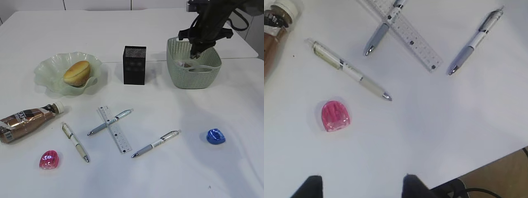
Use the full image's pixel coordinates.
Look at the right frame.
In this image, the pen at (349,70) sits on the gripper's left.
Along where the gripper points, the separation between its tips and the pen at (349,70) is 299 mm.
